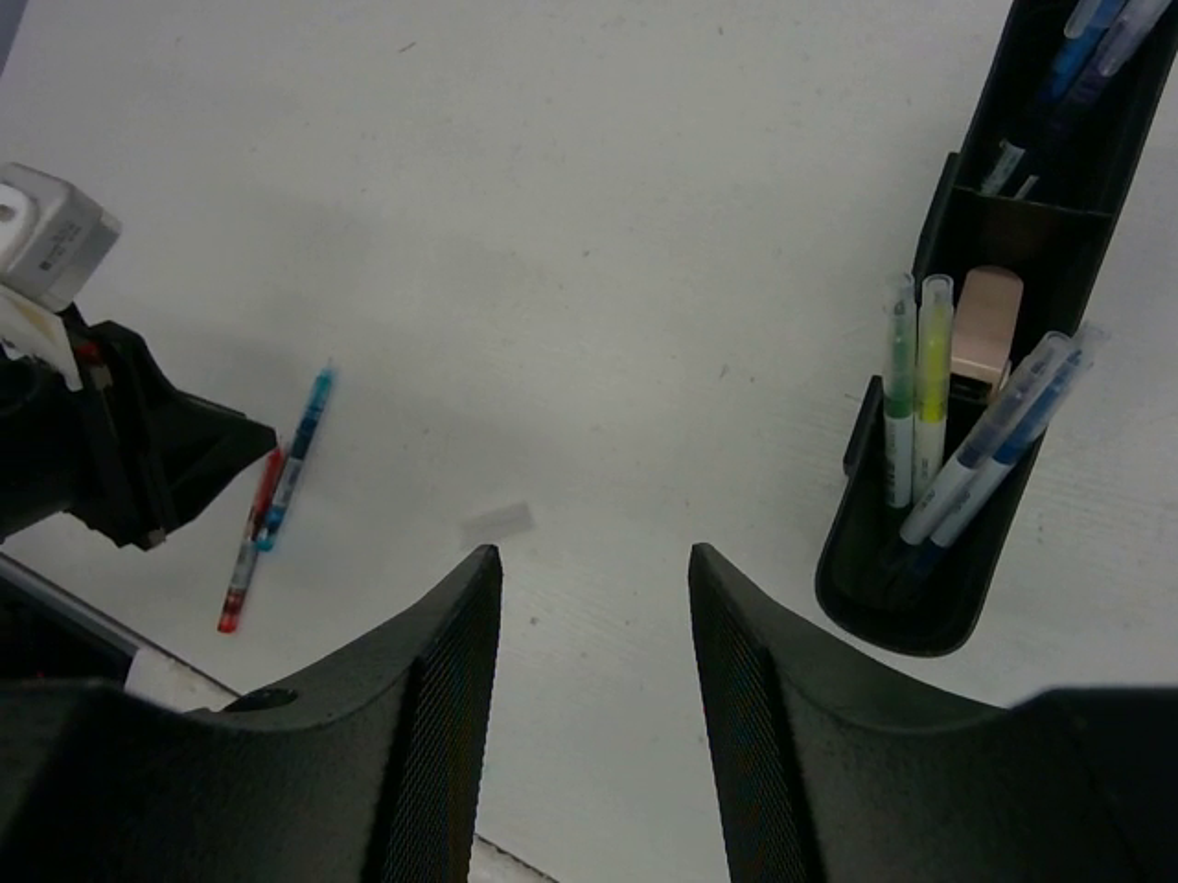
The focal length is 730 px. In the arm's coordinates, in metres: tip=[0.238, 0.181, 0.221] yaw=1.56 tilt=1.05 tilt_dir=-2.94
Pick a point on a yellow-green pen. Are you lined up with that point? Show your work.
Yellow-green pen: at (934, 335)
Where the gripper would land if it went straight down: (750, 547)
Error right in the picture ≈ 0.074 m
Error up in the picture ≈ 0.062 m
Picture right, in the arm's axes = (cos(yaw), sin(yaw)) = (cos(1.56), sin(1.56)) = (0.011, 1.000)
Picture up, in the arm's axes = (-sin(yaw), cos(yaw)) = (-1.000, 0.011)
Move = error right · picture right + error up · picture up = 0.074 · (0.011, 1.000) + 0.062 · (-1.000, 0.011) = (-0.061, 0.075) m
Goal = tip + move = (0.238, 0.181) + (-0.061, 0.075) = (0.177, 0.256) m
Distance to move = √((-0.061)² + 0.075²) = 0.097 m
Lined up (within 0.02 m)? 0.097 ≥ 0.02, so no
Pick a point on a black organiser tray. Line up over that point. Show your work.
Black organiser tray: at (1053, 240)
Where the gripper would land if it went straight down: (750, 547)
Error right in the picture ≈ 0.119 m
Error up in the picture ≈ 0.105 m
Picture right, in the arm's axes = (cos(yaw), sin(yaw)) = (cos(1.56), sin(1.56)) = (0.011, 1.000)
Picture up, in the arm's axes = (-sin(yaw), cos(yaw)) = (-1.000, 0.011)
Move = error right · picture right + error up · picture up = 0.119 · (0.011, 1.000) + 0.105 · (-1.000, 0.011) = (-0.104, 0.120) m
Goal = tip + move = (0.238, 0.181) + (-0.104, 0.120) = (0.134, 0.301) m
Distance to move = √((-0.104)² + 0.120²) = 0.159 m
Lined up already (within 0.02 m)? 0.159 ≥ 0.02, so no
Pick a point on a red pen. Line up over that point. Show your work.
Red pen: at (247, 552)
Where the gripper would land if it went straight down: (750, 547)
Error right in the picture ≈ -0.299 m
Error up in the picture ≈ -0.003 m
Picture right, in the arm's axes = (cos(yaw), sin(yaw)) = (cos(1.56), sin(1.56)) = (0.011, 1.000)
Picture up, in the arm's axes = (-sin(yaw), cos(yaw)) = (-1.000, 0.011)
Move = error right · picture right + error up · picture up = -0.299 · (0.011, 1.000) + (-0.003) · (-1.000, 0.011) = (0.000, -0.299) m
Goal = tip + move = (0.238, 0.181) + (0.000, -0.299) = (0.238, -0.118) m
Distance to move = √(0.000² + (-0.299)²) = 0.299 m
Lined up already (within 0.02 m)? 0.299 ≥ 0.02, so no
